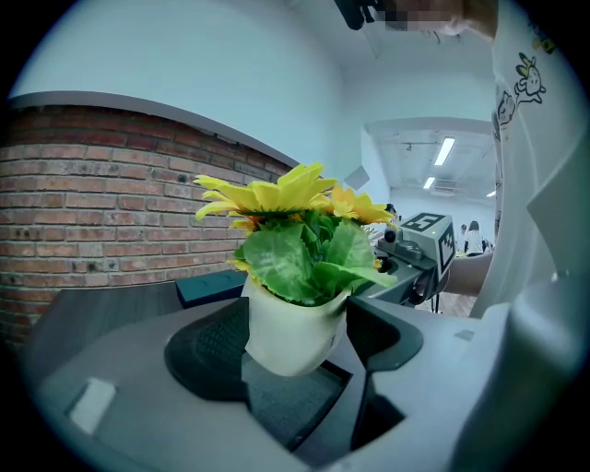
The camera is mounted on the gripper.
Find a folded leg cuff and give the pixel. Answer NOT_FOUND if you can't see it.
NOT_FOUND
